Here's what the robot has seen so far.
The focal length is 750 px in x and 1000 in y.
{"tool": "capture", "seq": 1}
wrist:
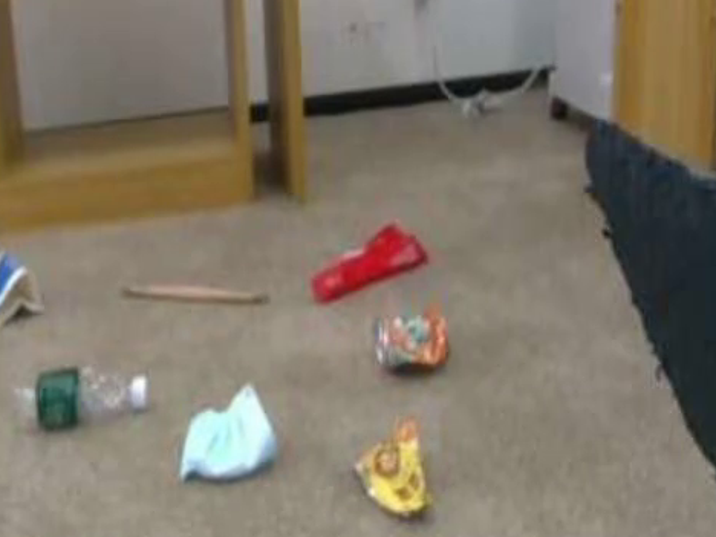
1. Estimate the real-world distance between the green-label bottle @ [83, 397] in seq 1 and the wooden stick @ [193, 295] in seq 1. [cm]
About 31.2 centimetres, straight-line.
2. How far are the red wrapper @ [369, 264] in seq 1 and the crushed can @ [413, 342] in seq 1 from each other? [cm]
~25.0 centimetres
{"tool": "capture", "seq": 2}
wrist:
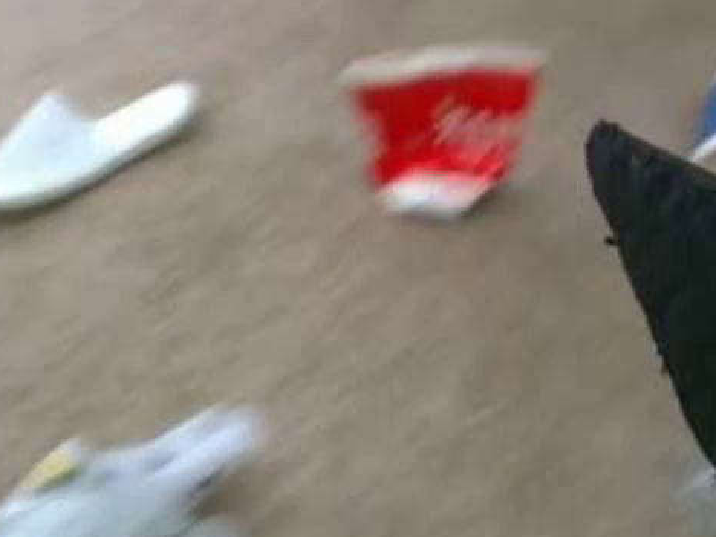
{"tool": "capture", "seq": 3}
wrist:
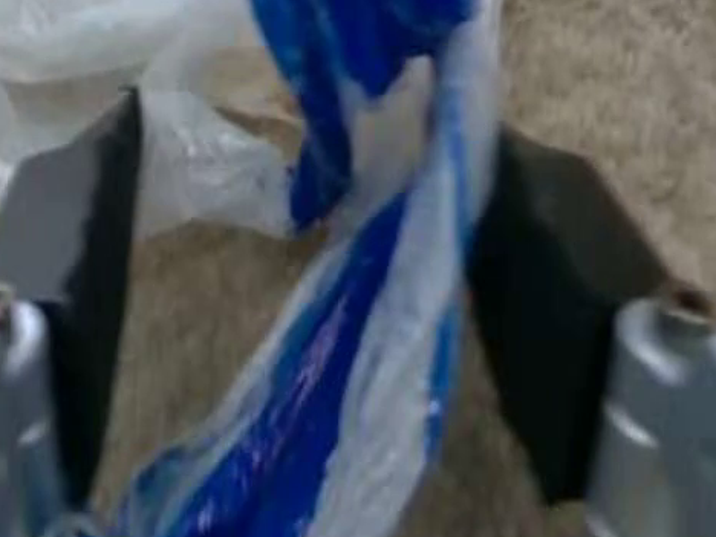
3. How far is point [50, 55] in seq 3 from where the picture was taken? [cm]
Point [50, 55] in seq 3 sits about 11.7 centimetres away.
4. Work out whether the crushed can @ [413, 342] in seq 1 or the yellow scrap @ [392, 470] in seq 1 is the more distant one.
The crushed can is more distant.
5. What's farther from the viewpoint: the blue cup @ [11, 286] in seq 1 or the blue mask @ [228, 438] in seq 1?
Looks like the blue cup.
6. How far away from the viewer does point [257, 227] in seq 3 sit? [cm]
Approximately 12.7 centimetres.
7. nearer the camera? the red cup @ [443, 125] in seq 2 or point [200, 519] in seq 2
Point [200, 519] in seq 2 is in front.
